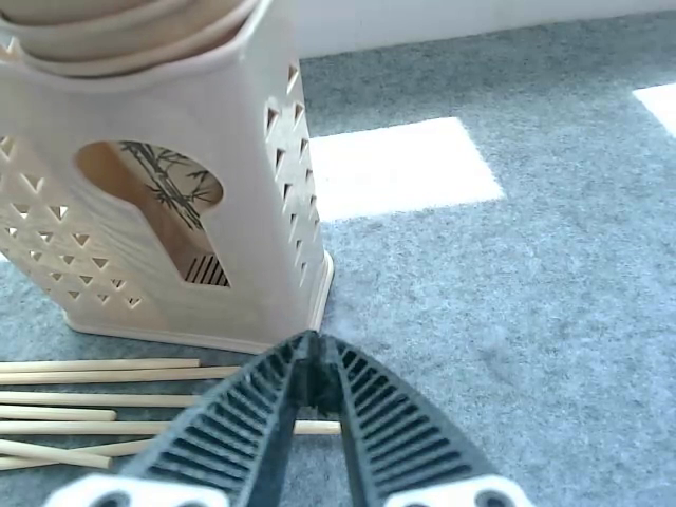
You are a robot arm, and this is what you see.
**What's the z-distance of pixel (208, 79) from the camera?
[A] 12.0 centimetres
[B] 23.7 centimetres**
A

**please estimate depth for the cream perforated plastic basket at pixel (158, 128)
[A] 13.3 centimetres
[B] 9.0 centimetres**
A

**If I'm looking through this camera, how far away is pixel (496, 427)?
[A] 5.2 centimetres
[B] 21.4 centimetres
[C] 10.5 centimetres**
B

